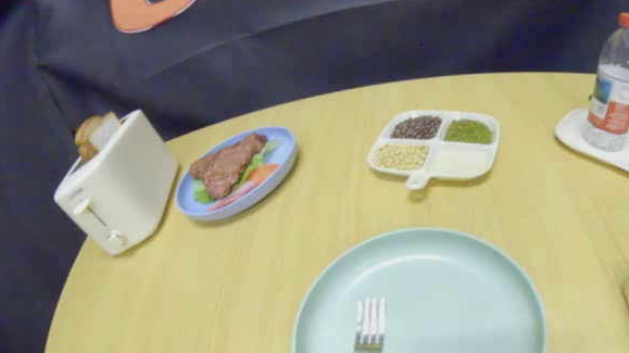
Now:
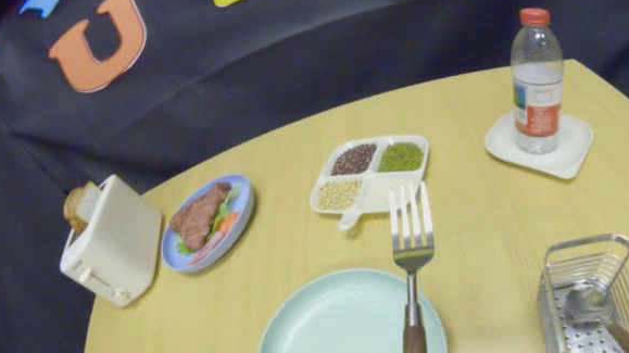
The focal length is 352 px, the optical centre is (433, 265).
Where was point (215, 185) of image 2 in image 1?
[251, 135]
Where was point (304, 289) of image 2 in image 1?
[366, 243]
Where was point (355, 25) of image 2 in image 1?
[423, 8]
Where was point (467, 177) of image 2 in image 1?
[539, 160]
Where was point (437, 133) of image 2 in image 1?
[502, 117]
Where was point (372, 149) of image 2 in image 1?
[436, 121]
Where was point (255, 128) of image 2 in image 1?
[295, 94]
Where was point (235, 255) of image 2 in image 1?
[266, 208]
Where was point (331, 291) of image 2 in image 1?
[397, 250]
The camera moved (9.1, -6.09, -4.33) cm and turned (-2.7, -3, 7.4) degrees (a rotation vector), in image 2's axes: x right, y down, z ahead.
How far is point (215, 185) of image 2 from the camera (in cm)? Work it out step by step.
In image 1: (251, 135)
Lens distortion: too large to triangulate
Depth ~ 51.3 cm
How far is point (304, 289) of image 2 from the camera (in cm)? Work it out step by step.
In image 1: (366, 243)
Lens distortion: too large to triangulate
Depth ~ 36.1 cm
